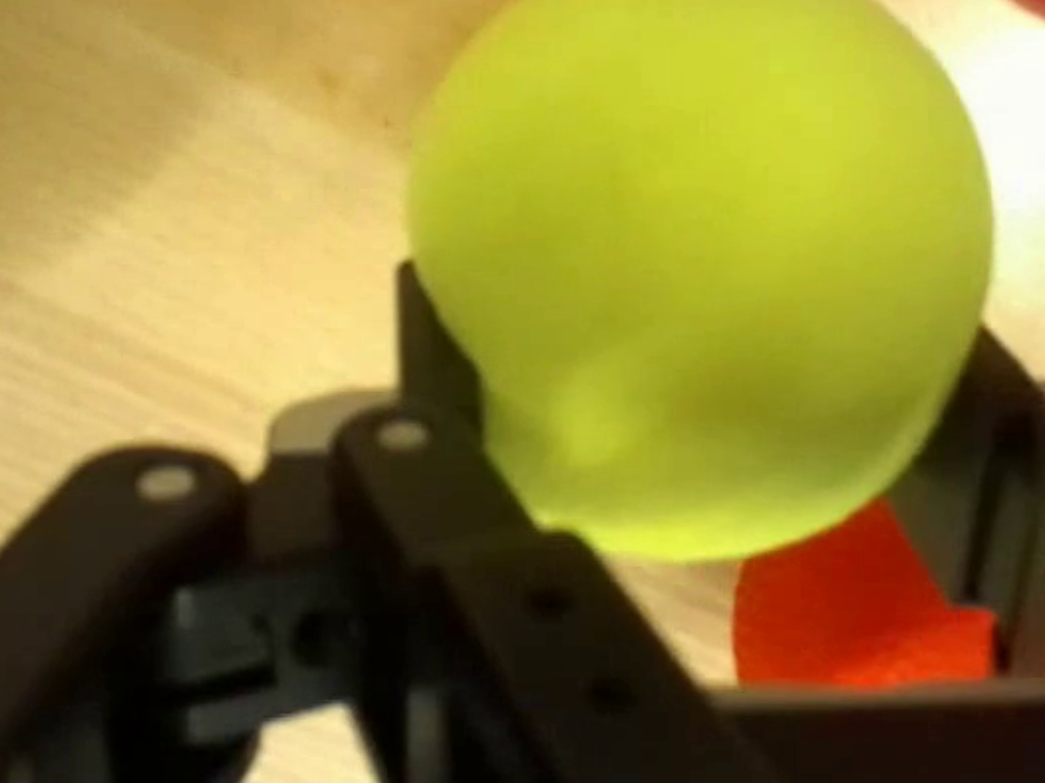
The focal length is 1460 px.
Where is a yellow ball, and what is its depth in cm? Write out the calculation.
Location: (702, 231)
Edges: (459, 347), (976, 135)
Apparent span = sqrt((976 - 459)^2 + (347 - 135)^2) = 559 px
Physical span: about 5.4 cm
Depth = focal length * physical span / apparent span = 1460 * 5.4 / 559 = 14.1 cm
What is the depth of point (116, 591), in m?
0.104
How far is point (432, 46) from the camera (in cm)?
19.0
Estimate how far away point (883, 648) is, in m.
0.183
